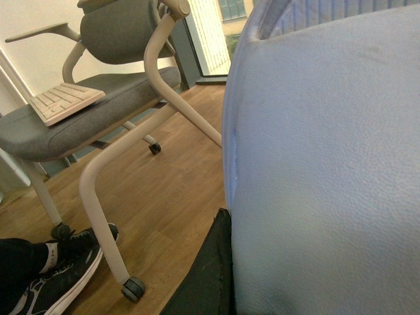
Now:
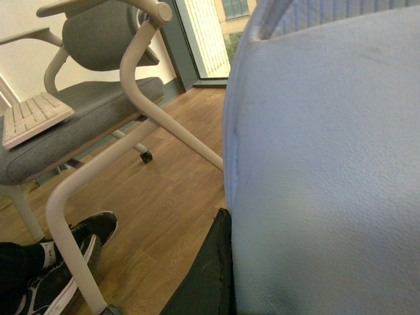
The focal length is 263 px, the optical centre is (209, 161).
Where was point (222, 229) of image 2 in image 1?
on the gripper
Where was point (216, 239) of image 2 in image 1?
on the gripper
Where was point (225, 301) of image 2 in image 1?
on the gripper
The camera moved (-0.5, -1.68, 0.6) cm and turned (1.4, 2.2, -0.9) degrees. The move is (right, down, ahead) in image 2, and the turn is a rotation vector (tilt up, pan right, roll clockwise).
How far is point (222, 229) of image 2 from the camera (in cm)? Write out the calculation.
Same point in image 1: it moves with the camera, so can't triangulate
Depth by eye: about 7.6 cm
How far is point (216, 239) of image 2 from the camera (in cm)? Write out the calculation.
Same point in image 1: it moves with the camera, so can't triangulate
Depth by eye: about 7.4 cm
